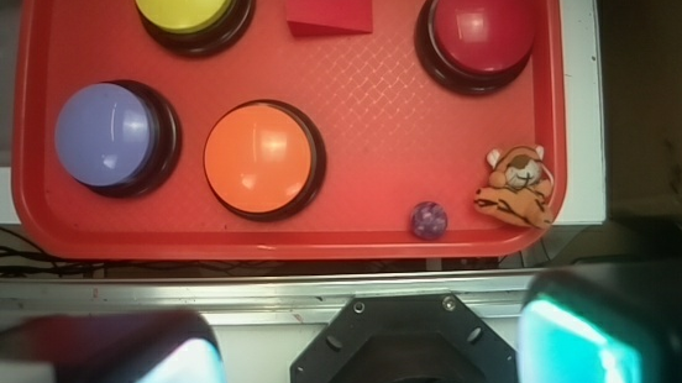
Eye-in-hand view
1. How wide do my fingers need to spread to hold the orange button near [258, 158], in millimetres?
79 millimetres
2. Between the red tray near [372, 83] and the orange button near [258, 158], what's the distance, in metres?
0.103 metres
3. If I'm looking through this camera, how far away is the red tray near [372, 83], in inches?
12.1 inches
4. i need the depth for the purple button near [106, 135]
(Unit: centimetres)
26.9 centimetres
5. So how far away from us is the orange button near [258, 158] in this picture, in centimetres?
27.3 centimetres
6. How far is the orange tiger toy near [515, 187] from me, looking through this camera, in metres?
0.284 metres
